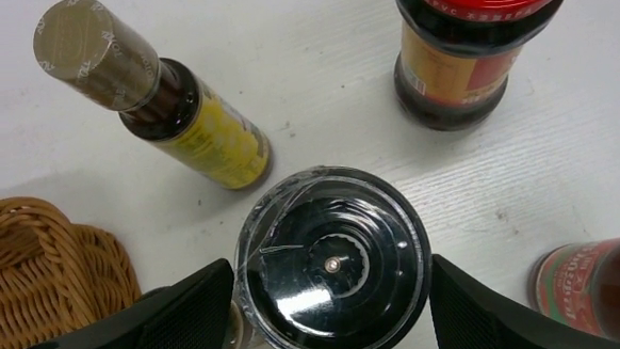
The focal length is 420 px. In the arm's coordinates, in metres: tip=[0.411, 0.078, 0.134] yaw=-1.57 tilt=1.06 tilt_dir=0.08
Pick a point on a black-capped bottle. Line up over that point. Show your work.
Black-capped bottle: pixel (332, 265)
Going straight down, the gripper lands at: (328, 267)
Gap right in the picture ≈ 0.004 m
Gap up in the picture ≈ -0.001 m
Picture right, in the arm's axes = (cos(yaw), sin(yaw)) = (cos(-1.57), sin(-1.57)) = (0.001, -1.000)
Picture up, in the arm's axes = (-sin(yaw), cos(yaw)) = (1.000, 0.001)
Move = gap right × picture right + gap up × picture up = 0.004 × (0.001, -1.000) + (-0.001) × (1.000, 0.001) = (-0.001, -0.004) m
Target = tip + move = (0.411, 0.078) + (-0.001, -0.004) = (0.410, 0.074) m
Length of the move = √((-0.001)² + (-0.004)²) = 0.004 m
Already lined up (within 0.02 m)? 0.004 < 0.02, so yes
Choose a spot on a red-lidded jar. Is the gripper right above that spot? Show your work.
Red-lidded jar: pixel (485, 17)
Going straight down, the gripper lands at: (328, 267)
Gap right in the picture ≈ 0.057 m
Gap up in the picture ≈ 0.080 m
Picture right, in the arm's axes = (cos(yaw), sin(yaw)) = (cos(-1.57), sin(-1.57)) = (0.001, -1.000)
Picture up, in the arm's axes = (-sin(yaw), cos(yaw)) = (1.000, 0.001)
Move = gap right × picture right + gap up × picture up = 0.057 × (0.001, -1.000) + 0.080 × (1.000, 0.001) = (0.080, -0.057) m
Target = tip + move = (0.411, 0.078) + (0.080, -0.057) = (0.491, 0.021) m
Length of the move = √(0.080² + (-0.057)²) = 0.098 m
Lined up (within 0.02 m)? 0.098 ≥ 0.02, so no
